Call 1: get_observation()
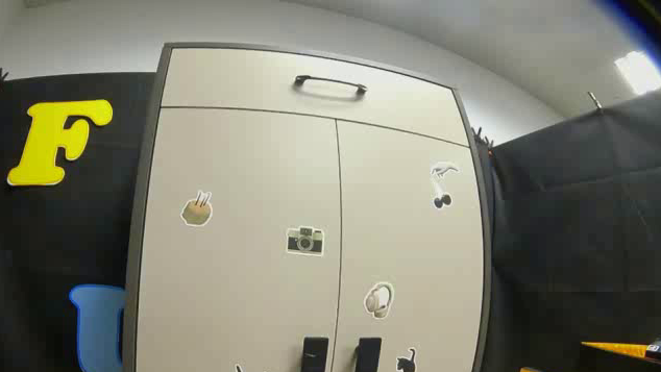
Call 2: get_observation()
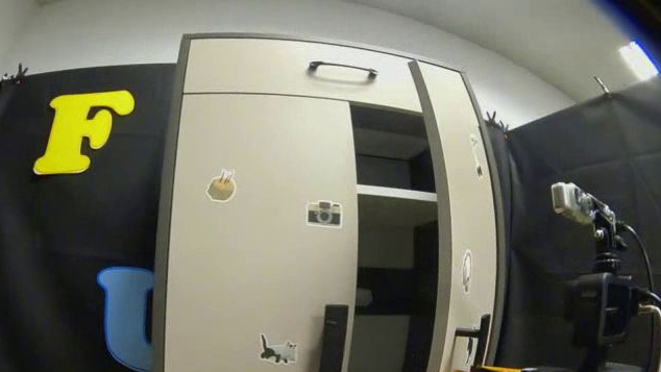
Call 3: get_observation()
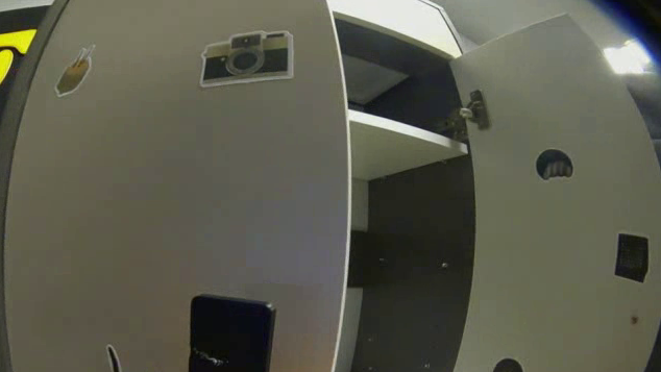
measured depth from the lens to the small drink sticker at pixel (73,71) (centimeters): 20
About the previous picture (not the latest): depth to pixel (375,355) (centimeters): 71
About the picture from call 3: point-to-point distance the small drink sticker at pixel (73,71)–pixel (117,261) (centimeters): 19
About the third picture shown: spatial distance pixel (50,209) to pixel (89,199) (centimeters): 4
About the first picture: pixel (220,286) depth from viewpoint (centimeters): 37
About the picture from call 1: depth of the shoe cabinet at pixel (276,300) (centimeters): 39
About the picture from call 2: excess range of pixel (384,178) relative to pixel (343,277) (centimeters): 40
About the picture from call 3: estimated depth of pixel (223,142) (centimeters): 16
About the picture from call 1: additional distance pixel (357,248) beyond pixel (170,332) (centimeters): 12
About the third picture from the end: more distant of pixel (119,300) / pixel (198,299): pixel (119,300)
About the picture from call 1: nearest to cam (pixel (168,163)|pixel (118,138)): pixel (168,163)
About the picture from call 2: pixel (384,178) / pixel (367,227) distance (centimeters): 15
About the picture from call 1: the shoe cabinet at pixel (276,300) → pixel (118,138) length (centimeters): 71
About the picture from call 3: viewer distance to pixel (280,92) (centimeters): 17
